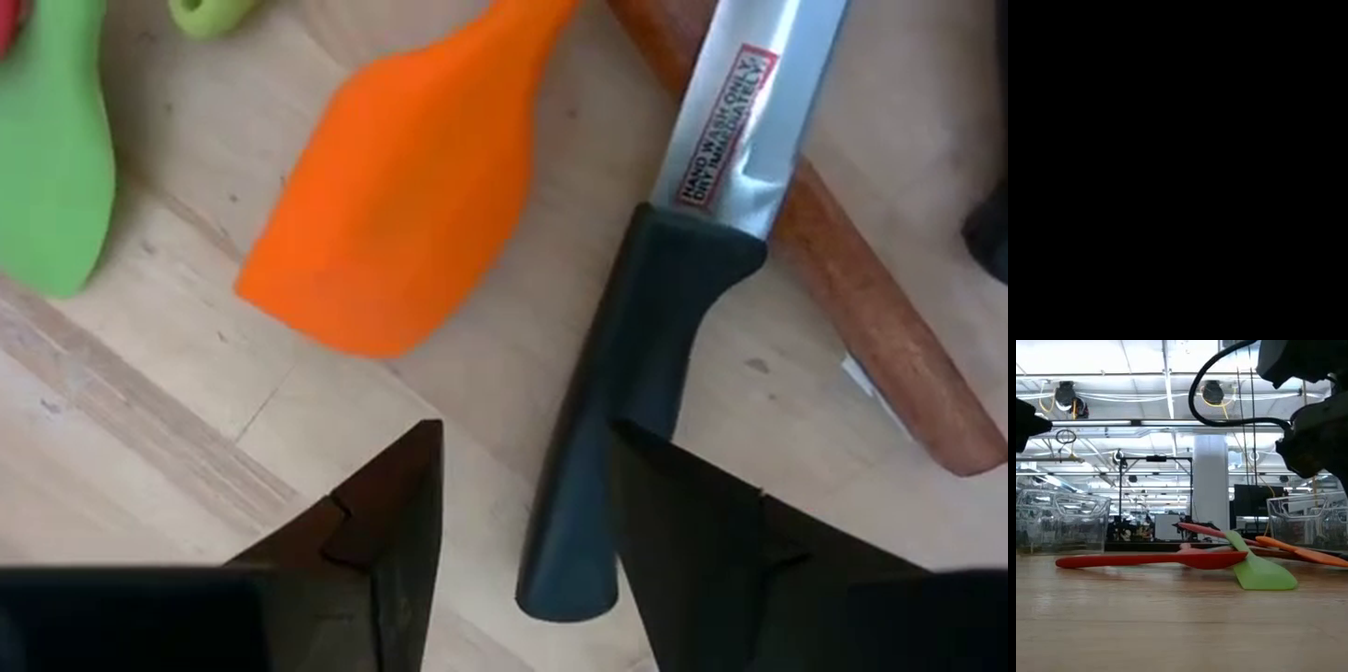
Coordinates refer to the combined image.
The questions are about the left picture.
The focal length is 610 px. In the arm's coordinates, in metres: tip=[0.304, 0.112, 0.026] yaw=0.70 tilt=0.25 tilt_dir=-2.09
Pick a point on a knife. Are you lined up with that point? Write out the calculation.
Knife: at (656, 346)
Going straight down, the gripper lands at: (540, 374)
Gap right in the image ≈ 0.021 m
Gap up in the image ≈ 0.016 m
Image right, in the arm's axes = (cos(yaw), sin(yaw)) = (cos(0.70), sin(0.70)) = (0.765, 0.644)
Image up, in the arm's axes = (-sin(yaw), cos(yaw)) = (-0.644, 0.765)
Move = gap right × image right + gap up × image up = 0.021 × (0.765, 0.644) + 0.016 × (-0.644, 0.765) = (0.006, 0.026) m
Goal = tip + move = (0.304, 0.112) + (0.006, 0.026) = (0.310, 0.138) m
Length of the move = √(0.006² + 0.026²) = 0.027 m
Lined up (within 0.02 m)? 0.027 ≥ 0.02, so no
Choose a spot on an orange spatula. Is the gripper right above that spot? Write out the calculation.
Orange spatula: at (406, 195)
Going straight down, the gripper lands at: (540, 374)
Gap right in the image ≈ -0.023 m
Gap up in the image ≈ 0.042 m
Image right, in the arm's axes = (cos(yaw), sin(yaw)) = (cos(0.70), sin(0.70)) = (0.765, 0.644)
Image up, in the arm's axes = (-sin(yaw), cos(yaw)) = (-0.644, 0.765)
Move = gap right × image right + gap up × image up = -0.023 × (0.765, 0.644) + 0.042 × (-0.644, 0.765) = (-0.045, 0.017) m
Goal = tip + move = (0.304, 0.112) + (-0.045, 0.017) = (0.259, 0.129) m
Length of the move = √((-0.045)² + 0.017²) = 0.048 m
Lined up (within 0.02 m)? 0.048 ≥ 0.02, so no
